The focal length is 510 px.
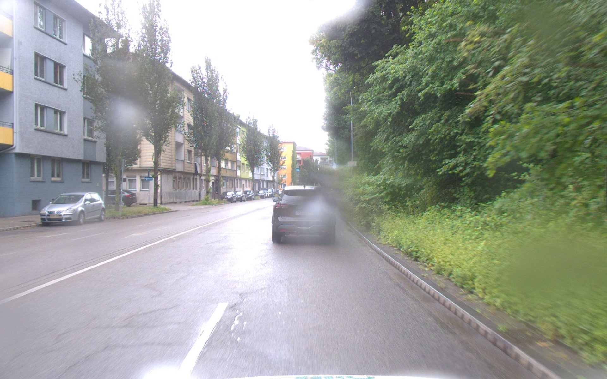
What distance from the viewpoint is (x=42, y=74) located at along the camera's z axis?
29468 millimetres

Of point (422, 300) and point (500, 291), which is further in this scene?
point (422, 300)

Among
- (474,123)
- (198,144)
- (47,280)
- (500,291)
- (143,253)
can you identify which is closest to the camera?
(500,291)

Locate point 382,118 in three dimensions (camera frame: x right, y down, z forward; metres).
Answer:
(2.19, -1.93, 15.16)

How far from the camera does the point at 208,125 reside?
177ft

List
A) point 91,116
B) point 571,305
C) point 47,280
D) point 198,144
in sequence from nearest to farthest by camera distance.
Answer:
point 571,305, point 47,280, point 91,116, point 198,144

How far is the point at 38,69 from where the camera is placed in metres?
29.5

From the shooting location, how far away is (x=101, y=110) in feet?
94.0

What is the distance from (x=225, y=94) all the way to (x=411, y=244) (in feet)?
171

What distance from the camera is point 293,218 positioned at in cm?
1346

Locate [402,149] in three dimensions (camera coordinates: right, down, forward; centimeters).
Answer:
(285, -108, 1549)

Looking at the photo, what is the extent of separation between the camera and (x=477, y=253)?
25.2 ft

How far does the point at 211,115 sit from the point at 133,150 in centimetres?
1280

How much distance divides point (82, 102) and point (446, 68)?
89.7 feet

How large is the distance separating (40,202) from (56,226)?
687 centimetres

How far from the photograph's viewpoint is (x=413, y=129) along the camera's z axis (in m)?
16.2

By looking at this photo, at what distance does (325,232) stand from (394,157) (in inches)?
221

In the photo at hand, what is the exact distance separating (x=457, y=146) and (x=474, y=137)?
1377 millimetres

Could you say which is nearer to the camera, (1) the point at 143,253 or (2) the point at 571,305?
(2) the point at 571,305

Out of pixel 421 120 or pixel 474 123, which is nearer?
pixel 421 120

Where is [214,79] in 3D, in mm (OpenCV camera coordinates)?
(-9899, -10779, 53930)

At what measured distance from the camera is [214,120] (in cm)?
5328

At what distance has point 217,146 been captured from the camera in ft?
193
